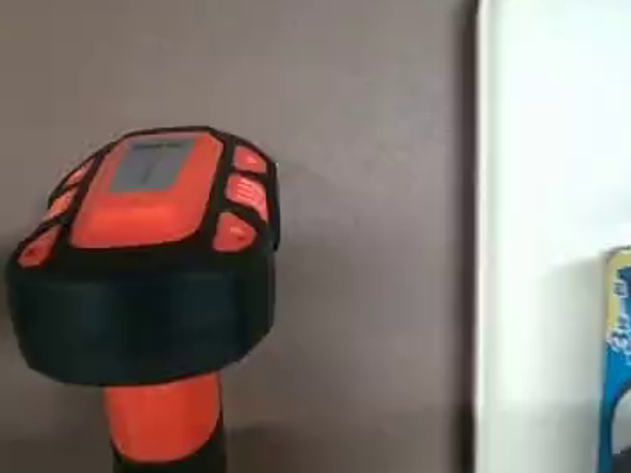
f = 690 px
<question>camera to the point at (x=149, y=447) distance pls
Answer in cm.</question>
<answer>Around 16.3cm</answer>
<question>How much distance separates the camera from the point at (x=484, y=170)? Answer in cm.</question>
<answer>Around 24.5cm</answer>
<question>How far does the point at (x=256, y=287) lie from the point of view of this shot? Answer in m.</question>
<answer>Around 0.155m</answer>
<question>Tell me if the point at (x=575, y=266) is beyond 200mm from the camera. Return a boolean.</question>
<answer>True</answer>
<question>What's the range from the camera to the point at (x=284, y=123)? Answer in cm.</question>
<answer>Around 24.6cm</answer>
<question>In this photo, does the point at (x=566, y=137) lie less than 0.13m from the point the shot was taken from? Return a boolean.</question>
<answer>False</answer>
